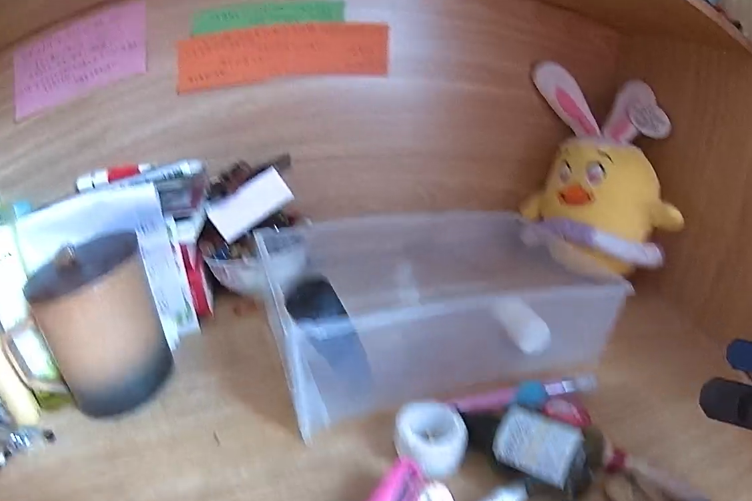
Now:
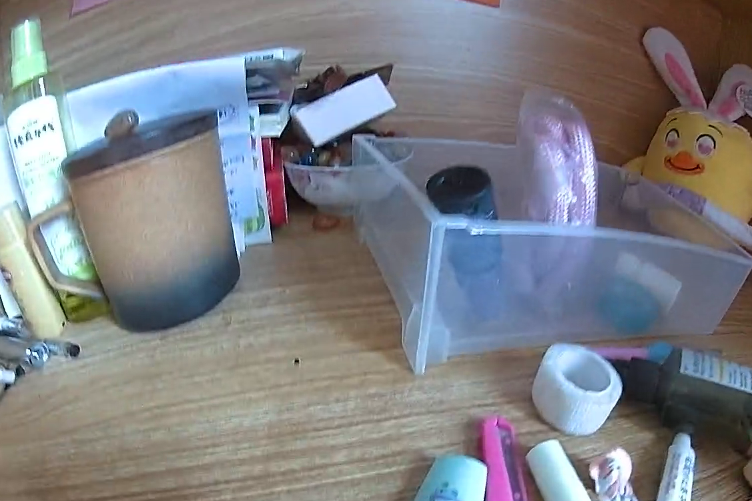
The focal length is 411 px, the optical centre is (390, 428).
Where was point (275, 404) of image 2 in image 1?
[202, 474]
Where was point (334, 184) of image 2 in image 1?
[245, 275]
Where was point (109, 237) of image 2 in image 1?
[66, 349]
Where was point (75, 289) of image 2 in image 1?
[45, 386]
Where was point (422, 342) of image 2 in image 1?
[304, 419]
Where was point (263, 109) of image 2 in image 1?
[177, 220]
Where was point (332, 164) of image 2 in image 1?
[242, 257]
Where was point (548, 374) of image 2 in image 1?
[401, 434]
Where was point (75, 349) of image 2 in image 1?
[50, 435]
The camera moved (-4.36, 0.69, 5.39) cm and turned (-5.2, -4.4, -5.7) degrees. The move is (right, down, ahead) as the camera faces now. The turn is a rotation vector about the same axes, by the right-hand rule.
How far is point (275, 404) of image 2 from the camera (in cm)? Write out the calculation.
In image 1: (202, 474)
Lens distortion: too large to triangulate
Depth ~ 17.9 cm
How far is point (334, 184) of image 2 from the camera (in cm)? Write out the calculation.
In image 1: (245, 275)
Lens distortion: too large to triangulate
Depth ~ 26.1 cm
